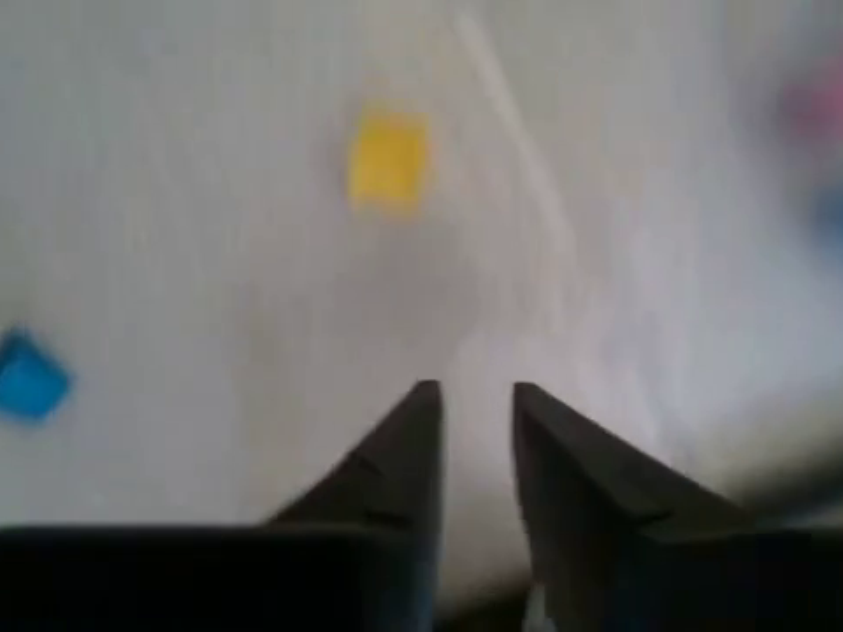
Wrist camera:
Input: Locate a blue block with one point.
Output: (x=23, y=380)
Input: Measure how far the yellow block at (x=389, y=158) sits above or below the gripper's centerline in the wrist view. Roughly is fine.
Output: 0.03m up.
